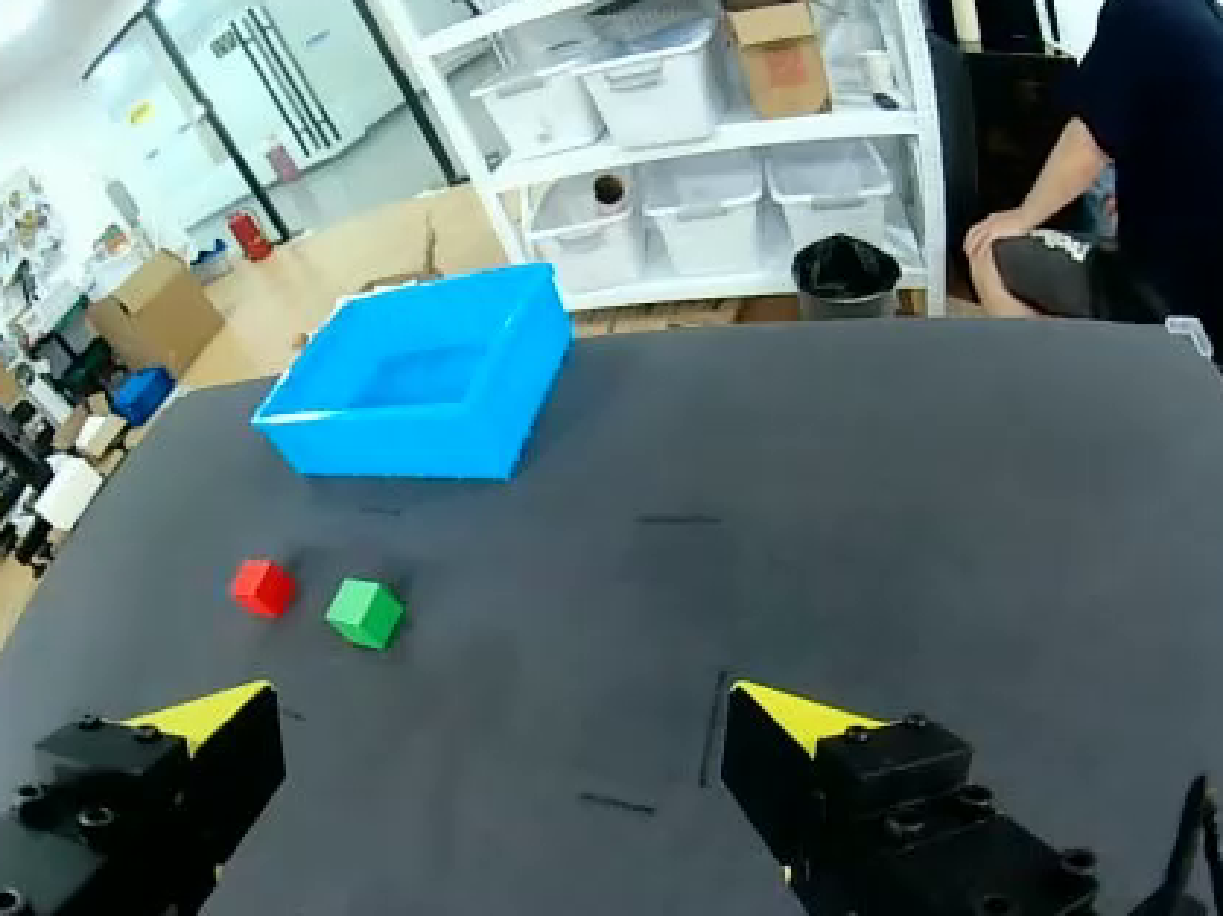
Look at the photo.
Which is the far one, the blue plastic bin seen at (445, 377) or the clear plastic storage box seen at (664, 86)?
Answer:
The clear plastic storage box.
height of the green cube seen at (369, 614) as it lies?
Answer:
27 millimeters.
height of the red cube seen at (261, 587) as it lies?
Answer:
28 millimeters.
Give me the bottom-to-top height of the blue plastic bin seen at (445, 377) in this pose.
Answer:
74 millimeters.
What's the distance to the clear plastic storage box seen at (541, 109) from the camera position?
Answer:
1300 millimeters.
